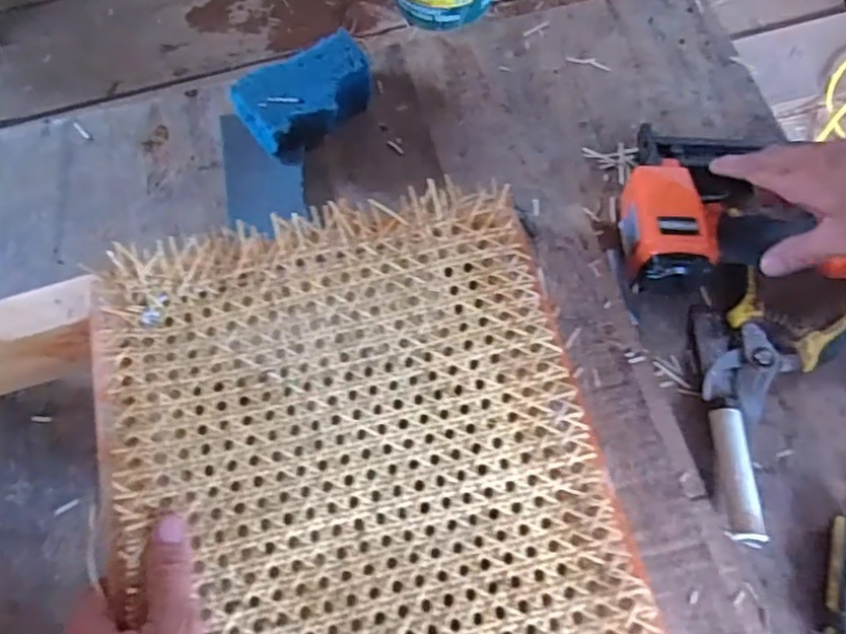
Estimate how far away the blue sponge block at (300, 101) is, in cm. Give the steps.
Edge pixels: (238, 120), (368, 58)
Real span ≈ 13.6 cm
Span in pixels = √((368 − 238)² + (120 − 58)²) = 144 px
Focal length ≈ 660 px
Distance = focal length × real span / span in pixels = 660 × 13.6 / 144 = 62.3 cm
